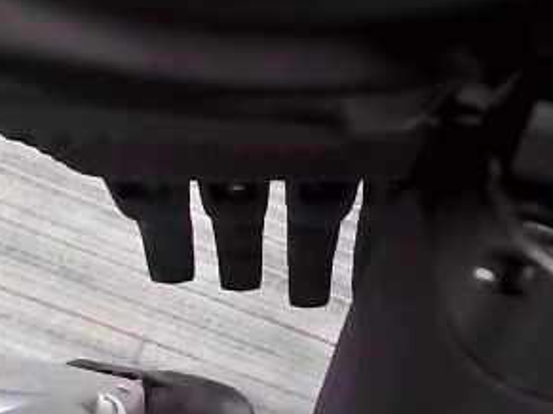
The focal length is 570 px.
Q1. How far back from the lens is pixel <187, 340>, in centimetres? Reply in plain English.
A1. The depth of pixel <187, 340> is 56.5 cm.

Q2. Is pixel <236, 245> nearer the camera than pixel <228, 346>, or is it the reverse? Reply in plain English.
A2. In the depth comparison of pixel <236, 245> and pixel <228, 346>, the closer one is pixel <236, 245>.

Q3. What's the range from the camera to pixel <170, 38>, in centimetres? Reply in plain English.
A3. In this image, the depth of pixel <170, 38> is roughly 4.2 cm.

Q4. How far does the camera sit from pixel <306, 192>, in centimetres? Reply in plain English.
A4. The camera is separated from pixel <306, 192> by 10.3 cm.

